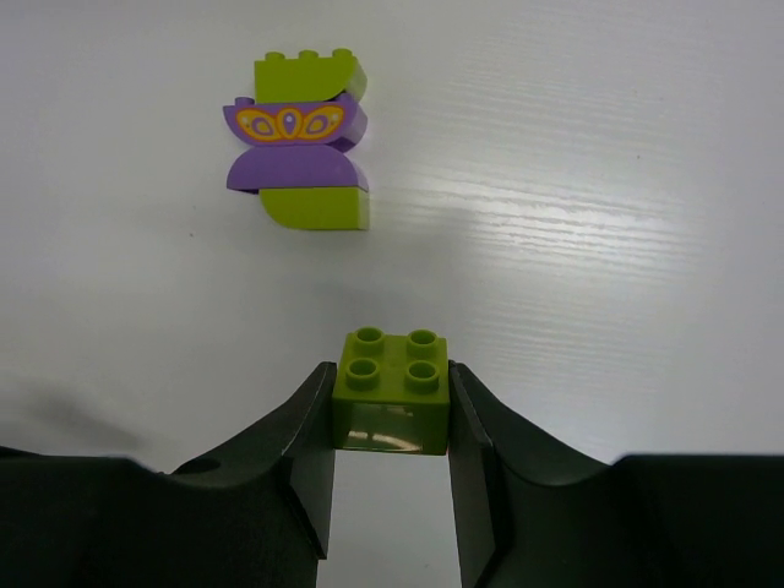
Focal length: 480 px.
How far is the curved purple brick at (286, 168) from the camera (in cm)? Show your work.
True span ≈ 6.0 cm
Edges: (230, 169), (356, 167)
Span in pixels = √((356 - 230)² + (169 - 167)²) = 126 px
Depth = focal length × true span / span in pixels = 480 × 6.0 / 126 = 22.9 cm
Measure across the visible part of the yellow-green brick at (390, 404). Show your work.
True span ≈ 3.4 cm
Edges: (388, 450), (394, 335)
Span in pixels = √((394 - 388)² + (450 - 335)²) = 115 px
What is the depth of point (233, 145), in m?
0.252
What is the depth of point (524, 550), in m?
0.061
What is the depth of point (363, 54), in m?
0.240
